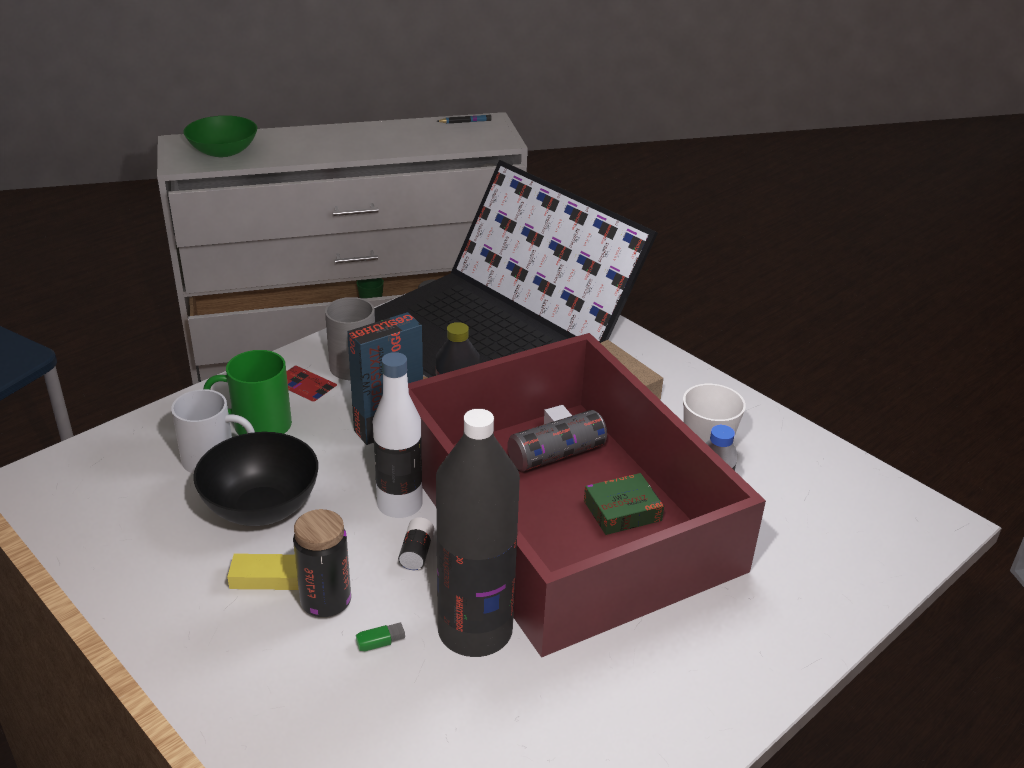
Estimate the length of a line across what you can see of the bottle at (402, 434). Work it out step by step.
Real size ≈ 5.8 cm
Endpoints: (373, 435), (420, 434)
Size in the image = √((420 - 373)² + (435 - 434)²) = 47 px
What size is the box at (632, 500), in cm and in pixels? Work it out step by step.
Real size ≈ 8.9 cm
Endpoints: (590, 511), (656, 495)
Size in the image = √((656 - 590)² + (511 - 495)²) = 68 px
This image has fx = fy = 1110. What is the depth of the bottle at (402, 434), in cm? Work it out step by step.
Distance = focal length × real size / size in the image = 1110 × 5.8 / 47 = 137.0 cm
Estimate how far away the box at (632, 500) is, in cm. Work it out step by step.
Distance = focal length × real size / size in the image = 1110 × 8.9 / 68 = 145.3 cm
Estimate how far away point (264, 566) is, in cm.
133.9
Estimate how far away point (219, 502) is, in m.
1.438
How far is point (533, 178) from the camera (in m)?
1.847
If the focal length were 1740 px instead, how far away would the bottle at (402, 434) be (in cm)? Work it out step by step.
Distance = focal length × real size / size in the image = 1740 × 5.8 / 47 = 214.7 cm
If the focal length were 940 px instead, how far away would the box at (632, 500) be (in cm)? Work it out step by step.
Distance = focal length × real size / size in the image = 940 × 8.9 / 68 = 123.0 cm
